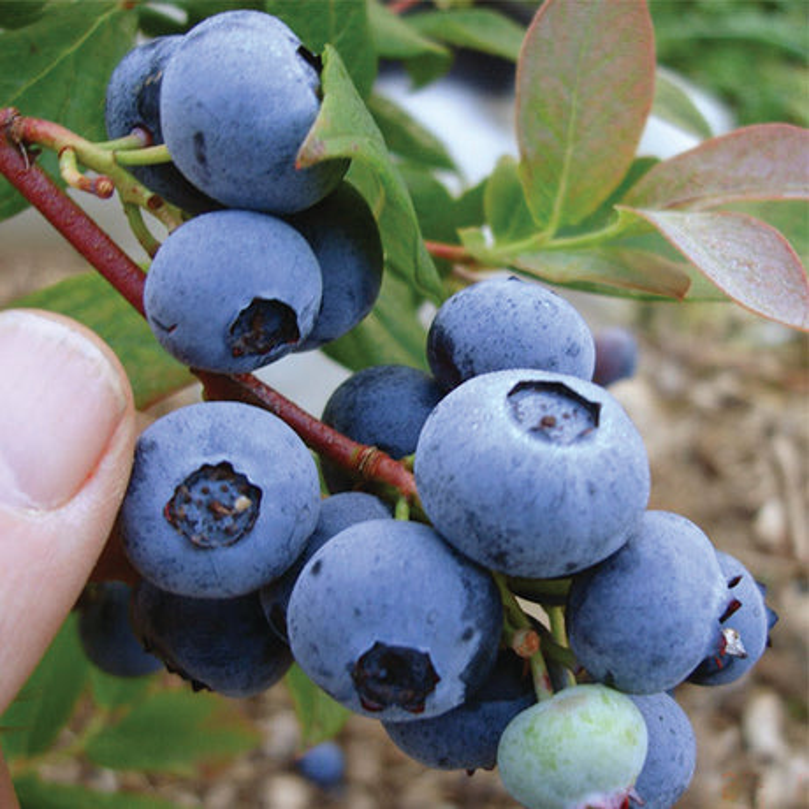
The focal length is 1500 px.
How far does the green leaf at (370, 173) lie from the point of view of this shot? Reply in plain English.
The depth of the green leaf at (370, 173) is 14 cm.
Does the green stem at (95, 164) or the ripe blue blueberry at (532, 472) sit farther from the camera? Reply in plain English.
Between the green stem at (95, 164) and the ripe blue blueberry at (532, 472), the greater distance from the camera belongs to the green stem.
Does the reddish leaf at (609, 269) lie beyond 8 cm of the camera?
yes
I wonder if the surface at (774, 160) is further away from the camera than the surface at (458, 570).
yes
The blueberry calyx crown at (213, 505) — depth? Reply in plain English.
The blueberry calyx crown at (213, 505) lies at roughly 12 cm from the camera.
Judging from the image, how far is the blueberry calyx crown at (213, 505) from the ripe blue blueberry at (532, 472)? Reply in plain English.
The blueberry calyx crown at (213, 505) and the ripe blue blueberry at (532, 472) are 3 cm apart.
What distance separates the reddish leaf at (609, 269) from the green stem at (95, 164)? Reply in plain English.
The Euclidean distance from the reddish leaf at (609, 269) to the green stem at (95, 164) measures 5 cm.
